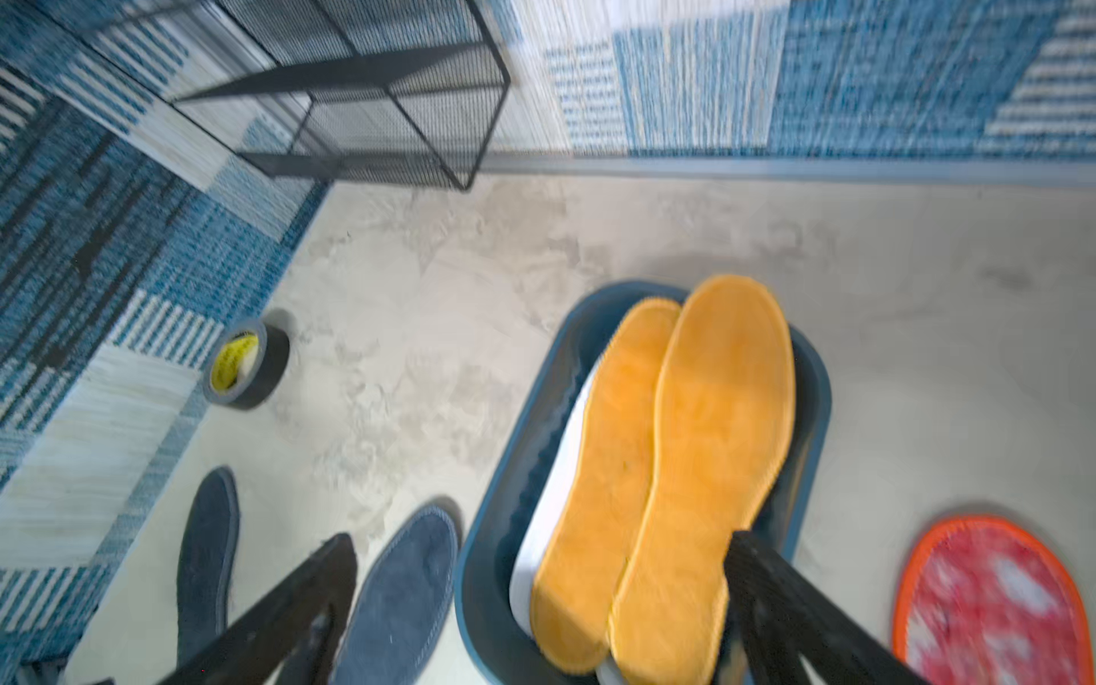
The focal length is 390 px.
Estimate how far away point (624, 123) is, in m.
0.392
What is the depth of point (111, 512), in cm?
50.7
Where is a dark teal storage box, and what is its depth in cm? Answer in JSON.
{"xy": [504, 652], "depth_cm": 23.5}
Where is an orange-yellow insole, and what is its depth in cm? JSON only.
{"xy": [580, 572], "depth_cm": 25.9}
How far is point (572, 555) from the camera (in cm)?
26.5
